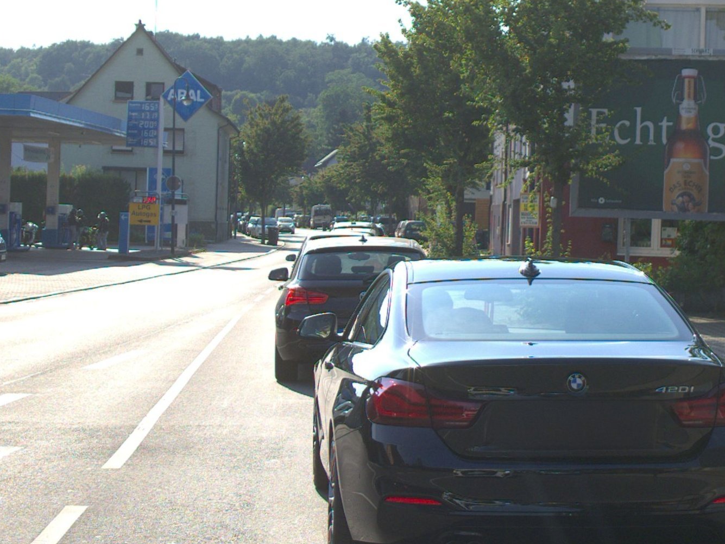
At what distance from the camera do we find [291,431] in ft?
46.1

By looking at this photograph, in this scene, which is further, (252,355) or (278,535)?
(252,355)

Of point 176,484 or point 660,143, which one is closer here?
point 176,484

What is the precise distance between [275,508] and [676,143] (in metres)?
21.8

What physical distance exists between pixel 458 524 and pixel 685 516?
84cm

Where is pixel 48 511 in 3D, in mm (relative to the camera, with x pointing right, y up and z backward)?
(-1700, -1285, -10076)

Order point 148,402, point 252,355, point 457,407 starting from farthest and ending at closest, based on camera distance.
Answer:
point 252,355 > point 148,402 > point 457,407

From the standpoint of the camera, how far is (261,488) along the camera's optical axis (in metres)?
10.9

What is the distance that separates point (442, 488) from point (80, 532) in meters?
3.17

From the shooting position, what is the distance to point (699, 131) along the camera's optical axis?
1220 inches

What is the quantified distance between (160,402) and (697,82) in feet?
55.9

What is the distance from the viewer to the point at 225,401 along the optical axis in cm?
1640

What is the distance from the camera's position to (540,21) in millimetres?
28119

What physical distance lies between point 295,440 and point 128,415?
2230 mm

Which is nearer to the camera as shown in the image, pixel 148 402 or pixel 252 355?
pixel 148 402

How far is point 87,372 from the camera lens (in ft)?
63.5

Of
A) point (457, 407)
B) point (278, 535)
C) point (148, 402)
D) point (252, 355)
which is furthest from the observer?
point (252, 355)

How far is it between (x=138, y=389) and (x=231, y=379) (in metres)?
1.50

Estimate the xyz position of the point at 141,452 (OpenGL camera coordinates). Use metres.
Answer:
(-1.52, -1.24, -12.82)

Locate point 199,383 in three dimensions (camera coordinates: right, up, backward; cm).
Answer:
(-159, -108, -1812)

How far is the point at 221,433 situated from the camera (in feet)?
45.9

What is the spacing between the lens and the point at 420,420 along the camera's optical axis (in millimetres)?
7020

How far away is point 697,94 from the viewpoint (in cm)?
3100
